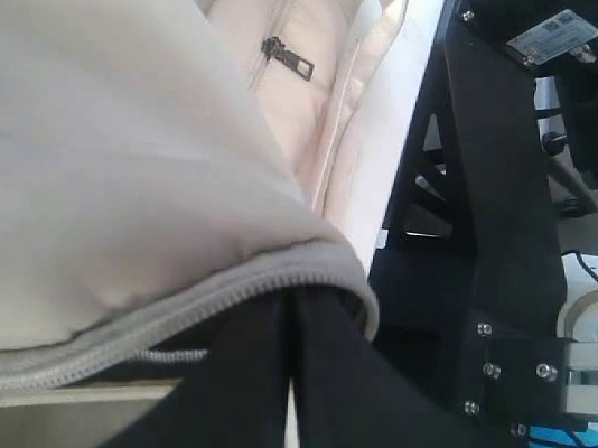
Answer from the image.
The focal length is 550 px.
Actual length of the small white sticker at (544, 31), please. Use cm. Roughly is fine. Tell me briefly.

Maybe 7 cm.

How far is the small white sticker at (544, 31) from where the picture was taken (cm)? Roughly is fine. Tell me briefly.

Roughly 46 cm from the viewpoint.

